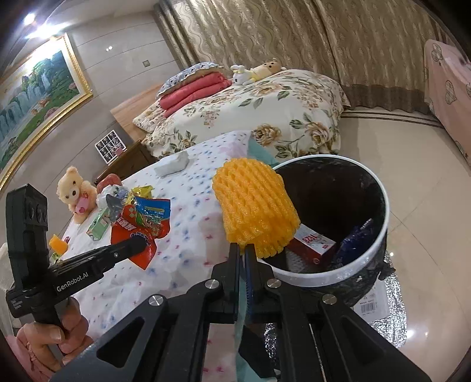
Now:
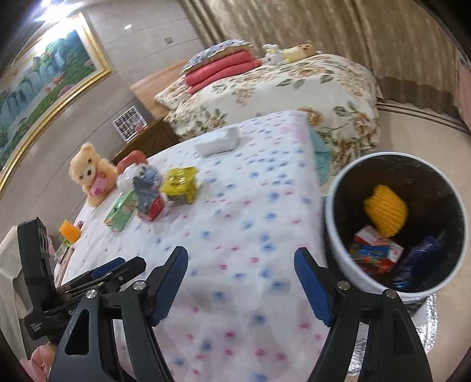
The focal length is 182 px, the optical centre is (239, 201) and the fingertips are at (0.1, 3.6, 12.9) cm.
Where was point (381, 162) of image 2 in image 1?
[302, 165]
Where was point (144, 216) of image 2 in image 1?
[115, 226]
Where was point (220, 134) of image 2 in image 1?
[172, 158]
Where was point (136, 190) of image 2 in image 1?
[109, 205]
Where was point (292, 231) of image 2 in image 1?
[202, 225]
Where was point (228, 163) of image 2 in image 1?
[176, 181]
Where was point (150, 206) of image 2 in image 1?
[120, 218]
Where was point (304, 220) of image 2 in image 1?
[212, 218]
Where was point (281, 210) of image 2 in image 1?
[199, 212]
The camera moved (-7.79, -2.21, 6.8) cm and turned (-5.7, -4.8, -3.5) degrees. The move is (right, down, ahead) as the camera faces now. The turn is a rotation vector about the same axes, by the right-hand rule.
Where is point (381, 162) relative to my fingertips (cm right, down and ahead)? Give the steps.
Match in image 1: (302, 165)
Lens distortion: too large to triangulate
Depth by eye ≈ 20.1 cm
Right of the camera ≈ 20.8 cm
Down from the camera ≈ -5.8 cm
From the fingertips = (right, down, depth) - fingertips = (20.8, -5.8, 20.1) - (0.1, 3.6, 12.9) = (20.7, -9.4, 7.2) cm
Would the fingertips close on that exact spot? no
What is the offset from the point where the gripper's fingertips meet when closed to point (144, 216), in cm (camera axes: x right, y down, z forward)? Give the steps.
Match in image 1: (115, 226)
Lens distortion: too large to triangulate
Depth by eye ≈ 27.4 cm
Right of the camera ≈ -15.9 cm
Down from the camera ≈ 2.4 cm
From the fingertips = (right, down, depth) - fingertips = (-15.9, 2.4, 27.4) - (0.1, 3.6, 12.9) = (-16.0, -1.2, 14.5) cm
Would the fingertips close on that exact spot? no
